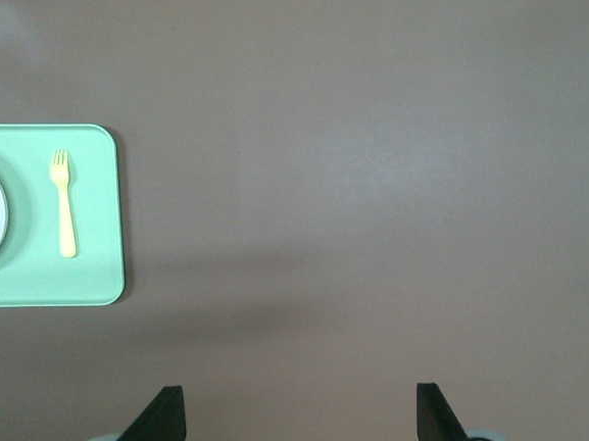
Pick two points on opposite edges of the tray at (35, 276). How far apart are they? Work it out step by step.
Physical size ~ 26.7 cm
Edges: (61, 125), (61, 305)
Size in the image = 305 - 125 = 180 px
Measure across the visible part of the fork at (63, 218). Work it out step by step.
Physical size ~ 15.8 cm
Edges: (57, 150), (67, 258)
Size in the image = sqrt((67 - 57)**2 + (258 - 150)**2) = 108 px
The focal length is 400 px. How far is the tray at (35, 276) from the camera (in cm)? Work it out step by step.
Depth = focal length * physical size / size in the image = 400 * 26.7 / 180 = 59.3 cm
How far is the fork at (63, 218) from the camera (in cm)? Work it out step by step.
Depth = focal length * physical size / size in the image = 400 * 15.8 / 108 = 58.5 cm
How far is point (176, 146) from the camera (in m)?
0.57
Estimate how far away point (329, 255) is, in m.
0.59
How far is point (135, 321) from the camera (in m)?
0.60
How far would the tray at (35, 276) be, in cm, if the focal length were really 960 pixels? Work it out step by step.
Depth = focal length * physical size / size in the image = 960 * 26.7 / 180 = 142.4 cm
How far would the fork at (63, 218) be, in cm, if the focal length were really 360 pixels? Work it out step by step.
Depth = focal length * physical size / size in the image = 360 * 15.8 / 108 = 52.7 cm
